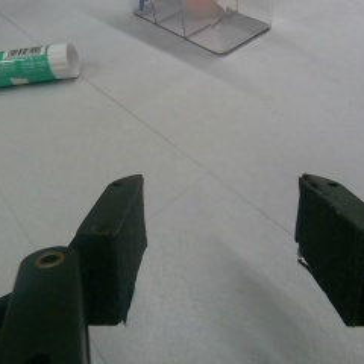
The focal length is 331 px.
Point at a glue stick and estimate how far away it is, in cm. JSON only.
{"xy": [11, 66], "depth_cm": 24.1}
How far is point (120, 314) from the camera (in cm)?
7.4
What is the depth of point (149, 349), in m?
0.128
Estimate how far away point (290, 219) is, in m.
0.156
